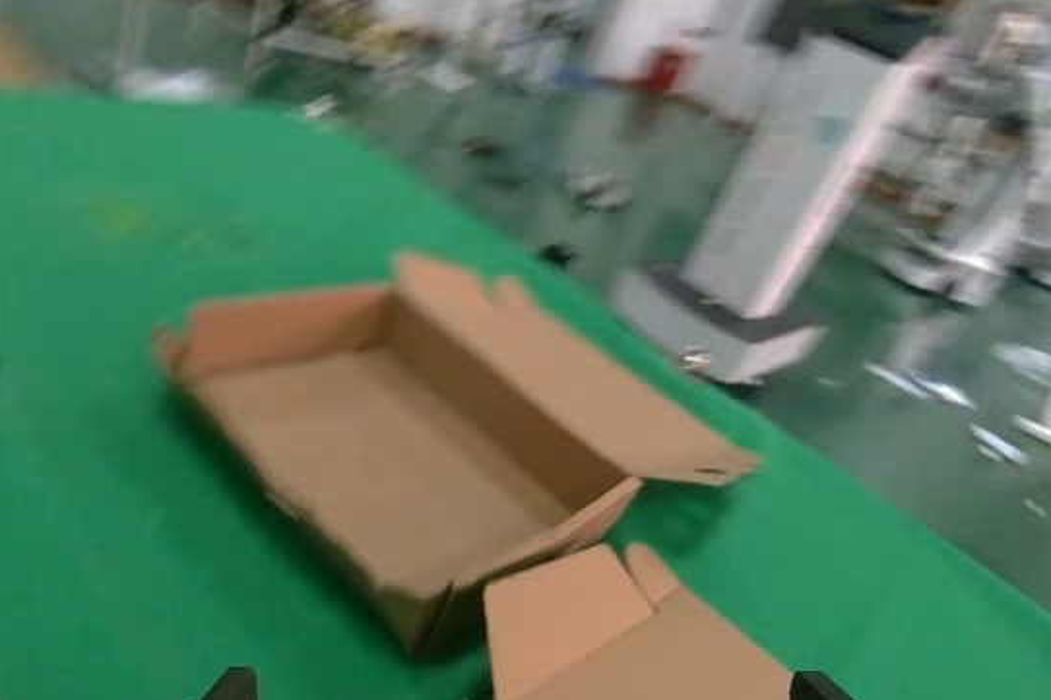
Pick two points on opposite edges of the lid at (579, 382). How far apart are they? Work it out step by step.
True size ≈ 31.3 cm
Opposite edges: (406, 256), (718, 484)
Size in pixels = √((718 − 406)² + (484 − 256)²) = 386 px
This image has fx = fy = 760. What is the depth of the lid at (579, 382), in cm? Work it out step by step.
Distance = focal length × true size / size in pixels = 760 × 31.3 / 386 = 61.6 cm
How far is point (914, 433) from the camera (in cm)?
300.1
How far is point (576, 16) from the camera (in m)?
6.12
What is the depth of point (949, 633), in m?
0.55
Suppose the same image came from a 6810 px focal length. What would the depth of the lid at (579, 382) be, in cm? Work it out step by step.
Distance = focal length × true size / size in pixels = 6810 × 31.3 / 386 = 552.2 cm
